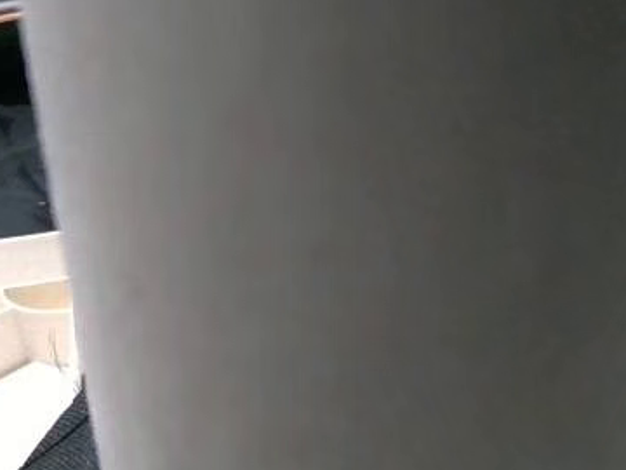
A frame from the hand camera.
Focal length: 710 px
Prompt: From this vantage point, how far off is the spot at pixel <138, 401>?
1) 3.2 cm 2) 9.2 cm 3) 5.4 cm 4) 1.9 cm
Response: 3)

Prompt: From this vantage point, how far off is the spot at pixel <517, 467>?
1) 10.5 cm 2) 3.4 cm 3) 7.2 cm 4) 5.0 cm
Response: 4)

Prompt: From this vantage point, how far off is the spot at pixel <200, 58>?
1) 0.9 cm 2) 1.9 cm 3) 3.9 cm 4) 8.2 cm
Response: 3)

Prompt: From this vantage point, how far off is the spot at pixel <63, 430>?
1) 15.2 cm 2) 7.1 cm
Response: 2)

